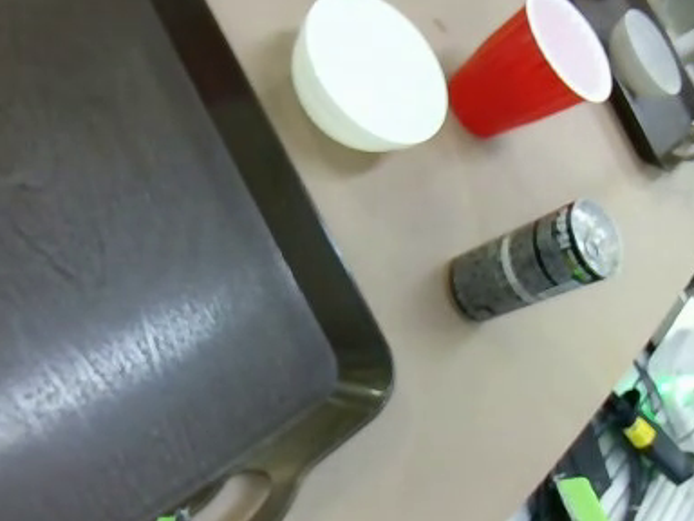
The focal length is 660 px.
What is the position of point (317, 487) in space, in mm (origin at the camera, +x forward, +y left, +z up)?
(346, 16, -125)

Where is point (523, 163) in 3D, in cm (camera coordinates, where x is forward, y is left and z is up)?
(55.9, -15.5, 8.5)

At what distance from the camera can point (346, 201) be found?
421 millimetres

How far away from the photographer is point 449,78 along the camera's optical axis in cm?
53.5

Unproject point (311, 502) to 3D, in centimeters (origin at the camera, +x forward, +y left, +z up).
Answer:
(34.1, 1.9, -13.1)

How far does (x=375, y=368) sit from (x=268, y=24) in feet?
0.79

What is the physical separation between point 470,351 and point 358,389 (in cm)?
11.5

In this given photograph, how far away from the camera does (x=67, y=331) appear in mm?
286

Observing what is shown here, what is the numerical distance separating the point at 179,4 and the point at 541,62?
0.25 m

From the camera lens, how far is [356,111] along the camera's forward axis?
1.250 feet

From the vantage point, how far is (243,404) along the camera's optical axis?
33.2 cm

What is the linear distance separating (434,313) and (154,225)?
200mm

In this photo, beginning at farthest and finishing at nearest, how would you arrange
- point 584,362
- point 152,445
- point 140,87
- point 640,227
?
1. point 640,227
2. point 584,362
3. point 140,87
4. point 152,445

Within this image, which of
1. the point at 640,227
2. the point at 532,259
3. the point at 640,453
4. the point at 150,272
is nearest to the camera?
the point at 150,272

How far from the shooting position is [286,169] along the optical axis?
364 millimetres

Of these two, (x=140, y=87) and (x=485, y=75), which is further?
(x=485, y=75)

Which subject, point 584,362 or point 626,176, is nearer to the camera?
point 584,362

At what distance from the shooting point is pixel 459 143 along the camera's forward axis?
1.681 feet

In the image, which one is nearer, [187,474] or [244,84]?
[187,474]

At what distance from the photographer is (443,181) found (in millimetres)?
486

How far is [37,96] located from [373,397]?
24.4cm

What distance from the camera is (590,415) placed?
1.680 feet

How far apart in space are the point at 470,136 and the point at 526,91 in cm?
7.6
